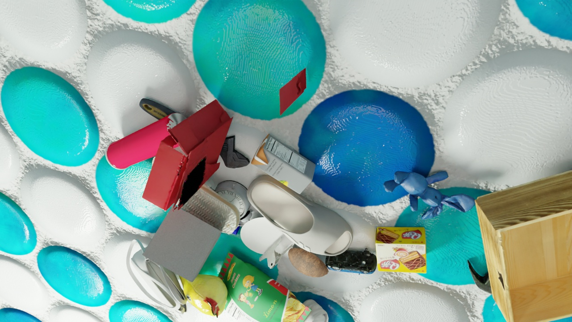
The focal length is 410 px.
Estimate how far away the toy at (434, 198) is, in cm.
82.1
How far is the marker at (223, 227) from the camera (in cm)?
102.4
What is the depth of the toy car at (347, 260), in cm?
96.3
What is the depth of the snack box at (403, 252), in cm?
90.2
